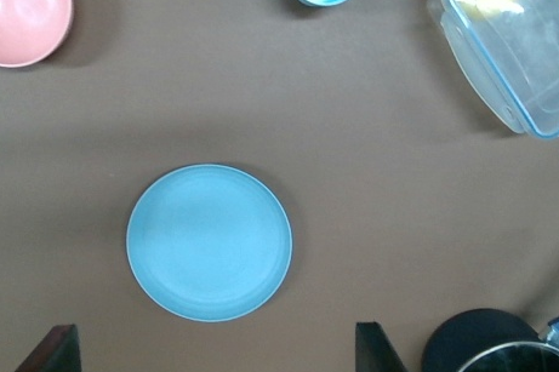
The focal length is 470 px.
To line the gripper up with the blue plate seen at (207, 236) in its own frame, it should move 4 cm left and 9 cm down.
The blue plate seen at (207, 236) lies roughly 43 cm from the fingertips.
